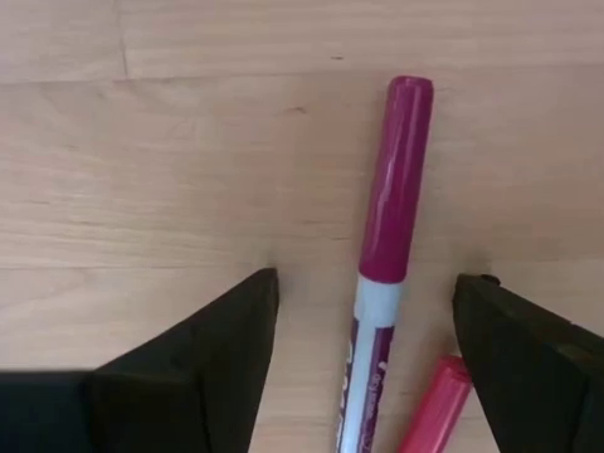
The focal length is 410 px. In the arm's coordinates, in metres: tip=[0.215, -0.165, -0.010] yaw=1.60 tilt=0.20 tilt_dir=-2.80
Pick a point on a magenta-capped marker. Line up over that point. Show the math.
Magenta-capped marker: at (388, 214)
Where the gripper would land: (368, 293)
Gap right in the image ≈ 0.004 m
Gap up in the image ≈ 0.024 m
Image right, in the arm's axes = (cos(yaw), sin(yaw)) = (cos(1.60), sin(1.60)) = (-0.029, 1.000)
Image up, in the arm's axes = (-sin(yaw), cos(yaw)) = (-1.000, -0.029)
Move = gap right * image right + gap up * image up = 0.004 * (-0.029, 1.000) + 0.024 * (-1.000, -0.029) = (-0.024, 0.003) m
Goal = tip + move = (0.215, -0.165) + (-0.024, 0.003) = (0.191, -0.162) m
Distance to move = sqrt((-0.024)^2 + 0.003^2) = 0.024 m
Lined up before moving (within 0.02 m)? 0.024 >= 0.02, so no
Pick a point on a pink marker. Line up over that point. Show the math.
Pink marker: at (432, 407)
Where the gripper would land: (368, 293)
Gap right in the image ≈ 0.015 m
Gap up in the image ≈ -0.023 m
Image right, in the arm's axes = (cos(yaw), sin(yaw)) = (cos(1.60), sin(1.60)) = (-0.029, 1.000)
Image up, in the arm's axes = (-sin(yaw), cos(yaw)) = (-1.000, -0.029)
Move = gap right * image right + gap up * image up = 0.015 * (-0.029, 1.000) + (-0.023) * (-1.000, -0.029) = (0.023, 0.016) m
Goal = tip + move = (0.215, -0.165) + (0.023, 0.016) = (0.238, -0.149) m
Distance to move = sqrt(0.023^2 + 0.016^2) = 0.028 m
Lined up before moving (within 0.02 m)? 0.028 >= 0.02, so no
